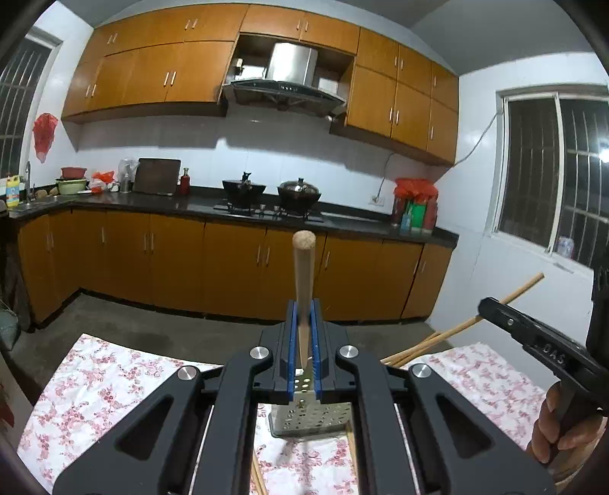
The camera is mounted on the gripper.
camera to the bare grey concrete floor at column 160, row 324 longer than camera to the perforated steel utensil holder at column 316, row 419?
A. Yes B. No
A. Yes
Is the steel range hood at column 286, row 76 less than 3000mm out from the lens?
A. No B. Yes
B. Yes
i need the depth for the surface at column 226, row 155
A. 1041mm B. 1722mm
B. 1722mm
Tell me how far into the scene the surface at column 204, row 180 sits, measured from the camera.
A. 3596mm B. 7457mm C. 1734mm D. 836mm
C. 1734mm
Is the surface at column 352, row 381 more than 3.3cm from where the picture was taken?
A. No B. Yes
B. Yes
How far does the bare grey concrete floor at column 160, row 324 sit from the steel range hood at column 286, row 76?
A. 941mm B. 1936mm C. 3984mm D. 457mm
B. 1936mm
